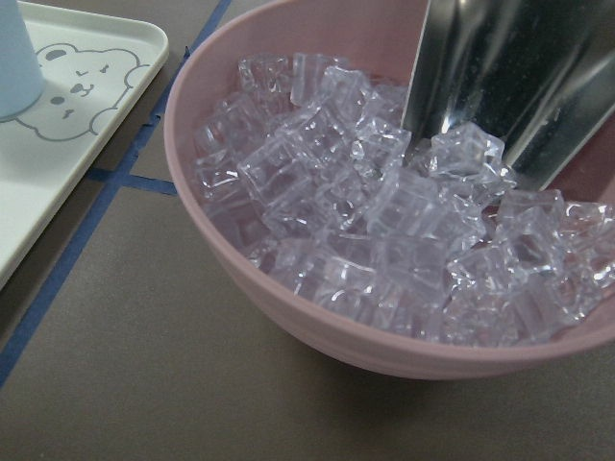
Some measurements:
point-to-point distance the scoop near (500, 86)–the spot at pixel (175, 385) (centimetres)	21.0
